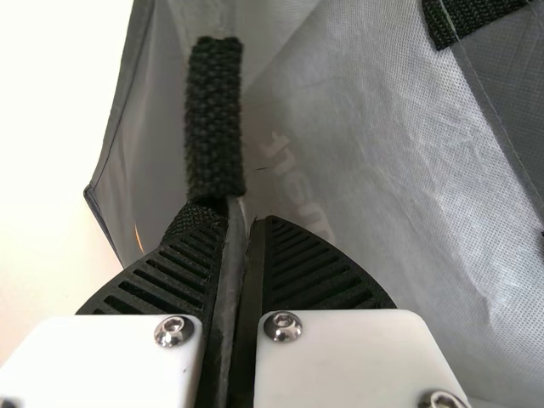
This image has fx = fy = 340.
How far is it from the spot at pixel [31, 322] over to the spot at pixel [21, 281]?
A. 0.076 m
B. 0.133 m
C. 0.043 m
C
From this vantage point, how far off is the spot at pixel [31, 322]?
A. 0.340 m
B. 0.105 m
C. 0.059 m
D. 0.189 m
A
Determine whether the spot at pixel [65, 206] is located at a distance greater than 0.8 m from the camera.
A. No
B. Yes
A
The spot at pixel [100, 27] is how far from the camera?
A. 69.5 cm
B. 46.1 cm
B
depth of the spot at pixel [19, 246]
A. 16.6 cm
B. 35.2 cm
B
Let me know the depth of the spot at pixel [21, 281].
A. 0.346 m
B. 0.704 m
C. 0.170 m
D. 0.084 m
A
